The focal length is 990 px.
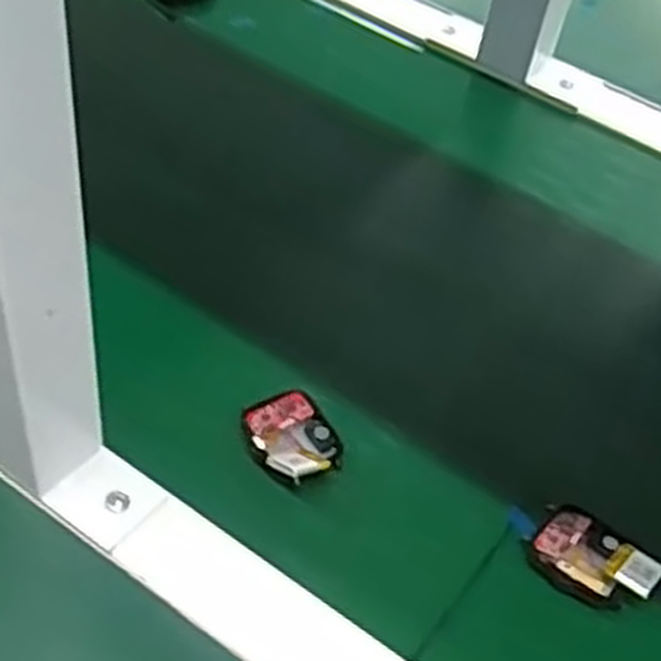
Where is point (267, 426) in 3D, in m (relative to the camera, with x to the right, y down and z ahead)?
(-0.029, 0.045, 0.455)

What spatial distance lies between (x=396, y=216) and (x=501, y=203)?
2.72 inches

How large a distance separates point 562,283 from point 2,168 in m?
0.359

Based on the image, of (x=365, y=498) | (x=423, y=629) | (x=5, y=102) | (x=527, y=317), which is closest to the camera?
(x=5, y=102)

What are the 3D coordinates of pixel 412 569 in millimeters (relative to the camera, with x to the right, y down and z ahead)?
(35, 103, 420)

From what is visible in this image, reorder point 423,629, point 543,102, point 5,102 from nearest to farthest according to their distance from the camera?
point 5,102, point 423,629, point 543,102

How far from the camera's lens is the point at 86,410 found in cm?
41.2

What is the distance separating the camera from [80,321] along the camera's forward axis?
14.64 inches

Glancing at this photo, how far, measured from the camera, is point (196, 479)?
430mm

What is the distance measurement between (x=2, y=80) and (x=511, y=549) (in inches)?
11.13

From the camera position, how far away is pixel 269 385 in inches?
18.45

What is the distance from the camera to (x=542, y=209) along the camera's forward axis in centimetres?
61.2

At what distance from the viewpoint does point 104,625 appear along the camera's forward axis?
37.6 centimetres

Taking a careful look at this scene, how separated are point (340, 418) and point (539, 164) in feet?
0.854

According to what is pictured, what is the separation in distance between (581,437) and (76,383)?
0.269 meters

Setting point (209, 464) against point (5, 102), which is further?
point (209, 464)

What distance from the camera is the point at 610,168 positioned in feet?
2.125

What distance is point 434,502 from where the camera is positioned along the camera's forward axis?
0.446 metres

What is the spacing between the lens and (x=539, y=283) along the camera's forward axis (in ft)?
1.881

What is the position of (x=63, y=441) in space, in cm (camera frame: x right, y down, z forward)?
(-11.2, 4.6, 40.8)

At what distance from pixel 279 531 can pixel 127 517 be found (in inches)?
2.59

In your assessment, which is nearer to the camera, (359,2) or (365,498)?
(365,498)
